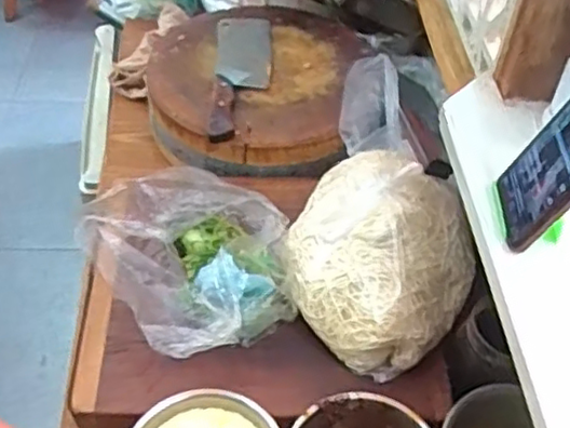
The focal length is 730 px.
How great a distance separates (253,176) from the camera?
0.855 meters

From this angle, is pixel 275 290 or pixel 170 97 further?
pixel 170 97

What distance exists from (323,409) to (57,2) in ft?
6.658

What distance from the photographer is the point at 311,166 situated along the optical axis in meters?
0.849

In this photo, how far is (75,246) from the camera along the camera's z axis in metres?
1.742

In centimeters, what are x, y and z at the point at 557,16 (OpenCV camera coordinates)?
(23.1, -16.7, 61.8)

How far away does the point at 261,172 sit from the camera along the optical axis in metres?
0.852

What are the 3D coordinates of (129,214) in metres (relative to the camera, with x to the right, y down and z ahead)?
(-0.155, 0.001, 0.723)

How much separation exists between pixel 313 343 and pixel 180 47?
46.7cm

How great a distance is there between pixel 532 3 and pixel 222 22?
490 millimetres

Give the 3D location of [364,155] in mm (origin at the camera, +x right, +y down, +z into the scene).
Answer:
(88, -65, 803)

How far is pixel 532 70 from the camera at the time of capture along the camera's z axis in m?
0.654

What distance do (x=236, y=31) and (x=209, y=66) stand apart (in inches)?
3.61

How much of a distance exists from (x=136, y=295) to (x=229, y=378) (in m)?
0.117

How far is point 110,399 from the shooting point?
0.657 m

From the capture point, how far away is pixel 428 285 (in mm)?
689

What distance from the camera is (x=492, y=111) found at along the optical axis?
2.201 ft

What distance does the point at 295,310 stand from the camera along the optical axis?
0.679m

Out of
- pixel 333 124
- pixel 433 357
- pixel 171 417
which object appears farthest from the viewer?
pixel 333 124

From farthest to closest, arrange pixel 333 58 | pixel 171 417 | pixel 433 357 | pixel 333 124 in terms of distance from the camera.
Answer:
pixel 333 58 > pixel 333 124 > pixel 433 357 > pixel 171 417

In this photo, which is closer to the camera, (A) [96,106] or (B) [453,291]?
(B) [453,291]

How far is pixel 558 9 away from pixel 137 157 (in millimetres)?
541

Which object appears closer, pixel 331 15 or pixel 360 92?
pixel 360 92
